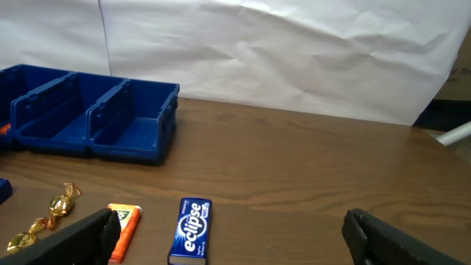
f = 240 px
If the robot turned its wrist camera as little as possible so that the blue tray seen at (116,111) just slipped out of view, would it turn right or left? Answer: Right.
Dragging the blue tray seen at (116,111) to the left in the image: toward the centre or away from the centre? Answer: Away from the centre.
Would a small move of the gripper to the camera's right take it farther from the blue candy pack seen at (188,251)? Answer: Yes.
